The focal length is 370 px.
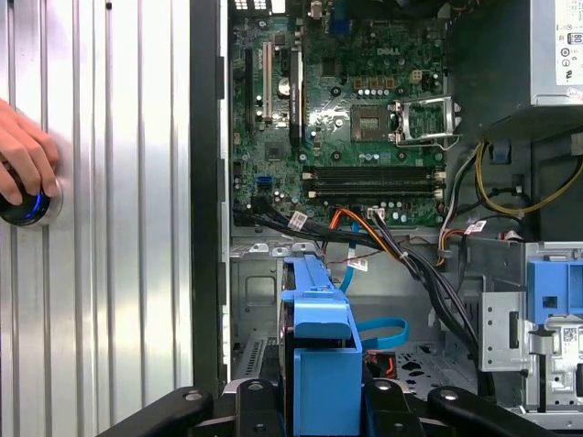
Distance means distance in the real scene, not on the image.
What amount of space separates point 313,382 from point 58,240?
1.435 ft

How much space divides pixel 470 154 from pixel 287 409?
0.400 meters

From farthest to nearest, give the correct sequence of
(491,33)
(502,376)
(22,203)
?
(22,203) → (491,33) → (502,376)

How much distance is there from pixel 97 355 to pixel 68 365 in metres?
0.038

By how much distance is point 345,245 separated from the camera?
39.2 cm

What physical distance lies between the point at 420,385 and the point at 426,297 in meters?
0.121

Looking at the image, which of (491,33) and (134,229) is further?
(134,229)

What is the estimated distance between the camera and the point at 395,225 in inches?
16.56

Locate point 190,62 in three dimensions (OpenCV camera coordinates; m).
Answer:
(-0.073, -0.113, 0.263)

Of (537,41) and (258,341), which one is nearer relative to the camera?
(537,41)

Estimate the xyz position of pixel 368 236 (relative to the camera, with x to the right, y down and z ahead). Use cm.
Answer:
(7.9, 1.9, 37.4)

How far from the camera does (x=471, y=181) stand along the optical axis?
1.398 ft

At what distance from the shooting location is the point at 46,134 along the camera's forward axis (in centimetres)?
42.5

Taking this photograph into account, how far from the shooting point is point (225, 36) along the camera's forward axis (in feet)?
0.883

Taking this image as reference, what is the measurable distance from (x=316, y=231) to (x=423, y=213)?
146 millimetres

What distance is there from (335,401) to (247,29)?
419 millimetres

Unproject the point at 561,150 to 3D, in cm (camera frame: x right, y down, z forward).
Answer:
(28.3, -7.1, 38.0)

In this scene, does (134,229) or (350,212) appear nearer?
(350,212)

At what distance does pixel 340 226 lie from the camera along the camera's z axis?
0.393m

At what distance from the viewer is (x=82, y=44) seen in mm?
441

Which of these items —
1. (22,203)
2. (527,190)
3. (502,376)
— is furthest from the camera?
(527,190)

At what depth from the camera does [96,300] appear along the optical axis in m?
0.438

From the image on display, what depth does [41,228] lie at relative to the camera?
0.437 meters
